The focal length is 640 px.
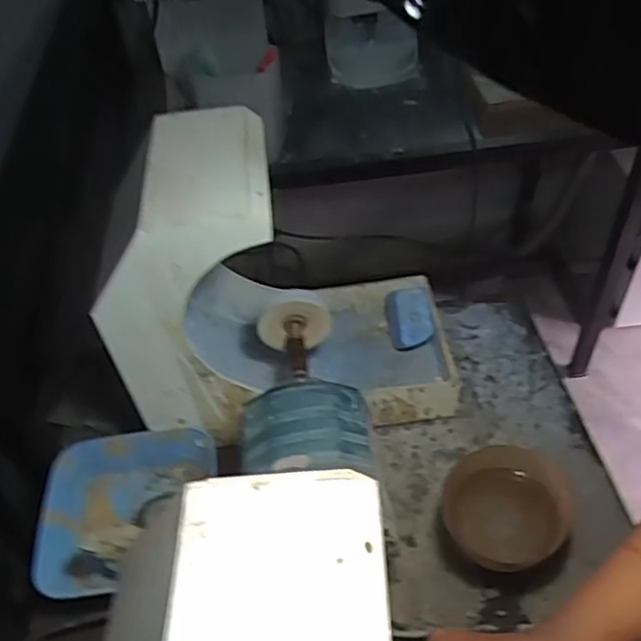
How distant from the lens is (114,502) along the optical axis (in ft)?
2.387

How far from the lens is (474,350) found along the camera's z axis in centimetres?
84.3

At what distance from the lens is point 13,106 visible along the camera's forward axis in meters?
1.142

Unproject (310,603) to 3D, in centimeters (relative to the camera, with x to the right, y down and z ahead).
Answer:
(-0.5, 14.3, 32.0)

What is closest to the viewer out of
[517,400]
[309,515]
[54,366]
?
[309,515]

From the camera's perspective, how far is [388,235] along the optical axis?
6.396 ft

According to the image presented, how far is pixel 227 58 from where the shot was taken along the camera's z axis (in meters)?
1.369

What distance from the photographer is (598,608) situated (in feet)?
1.393

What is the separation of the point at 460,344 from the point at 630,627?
47.4 centimetres

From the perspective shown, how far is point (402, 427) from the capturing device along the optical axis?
0.767m

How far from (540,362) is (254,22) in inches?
34.28

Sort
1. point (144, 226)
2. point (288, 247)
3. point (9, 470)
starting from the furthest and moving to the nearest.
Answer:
point (288, 247)
point (9, 470)
point (144, 226)

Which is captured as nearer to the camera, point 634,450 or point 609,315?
point 634,450

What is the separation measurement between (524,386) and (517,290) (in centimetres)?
95.9

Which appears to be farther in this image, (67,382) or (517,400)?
(67,382)

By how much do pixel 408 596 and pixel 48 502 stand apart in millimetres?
393

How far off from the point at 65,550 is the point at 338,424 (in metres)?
0.343

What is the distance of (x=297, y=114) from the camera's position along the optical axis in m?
1.222

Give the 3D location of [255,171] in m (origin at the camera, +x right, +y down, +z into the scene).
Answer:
(-0.059, -0.136, 0.589)

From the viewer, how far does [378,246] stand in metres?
1.975

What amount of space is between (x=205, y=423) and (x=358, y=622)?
0.447 meters

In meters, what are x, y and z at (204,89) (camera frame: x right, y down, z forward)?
(-0.198, -0.396, 1.108)

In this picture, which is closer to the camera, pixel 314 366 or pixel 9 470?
pixel 9 470
